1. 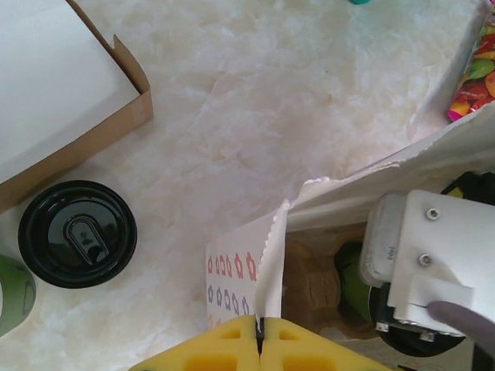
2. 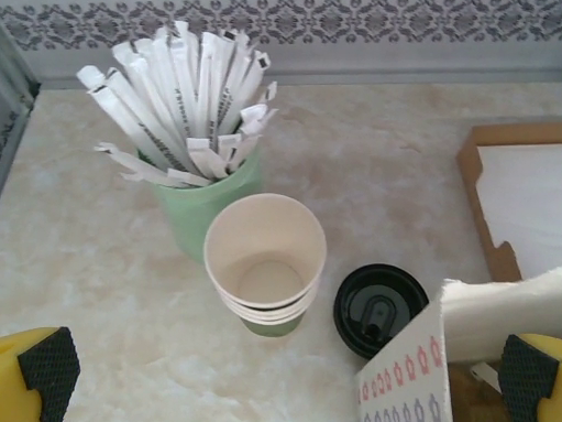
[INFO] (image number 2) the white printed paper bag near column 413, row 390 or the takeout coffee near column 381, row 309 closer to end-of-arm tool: white printed paper bag
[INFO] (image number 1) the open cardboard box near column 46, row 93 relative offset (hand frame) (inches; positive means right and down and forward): -8, -1, +10
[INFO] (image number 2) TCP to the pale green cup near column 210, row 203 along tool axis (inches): 10
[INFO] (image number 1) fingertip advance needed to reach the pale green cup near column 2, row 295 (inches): 4
